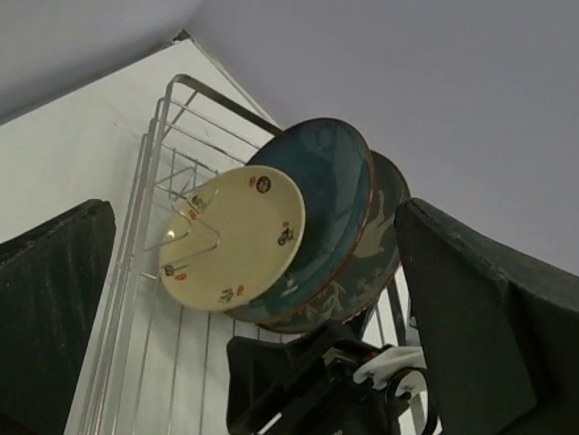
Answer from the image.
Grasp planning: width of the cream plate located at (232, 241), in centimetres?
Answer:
Around 14.7 centimetres, I'd say.
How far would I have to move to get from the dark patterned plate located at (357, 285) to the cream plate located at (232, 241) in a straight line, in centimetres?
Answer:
Best guess: 11.9 centimetres.
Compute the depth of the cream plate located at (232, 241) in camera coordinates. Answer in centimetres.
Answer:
It's about 46.4 centimetres away.
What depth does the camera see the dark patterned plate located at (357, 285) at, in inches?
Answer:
It's roughly 18.2 inches from the lens.
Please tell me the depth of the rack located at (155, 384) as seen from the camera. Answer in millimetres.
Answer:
Estimated at 430 millimetres.
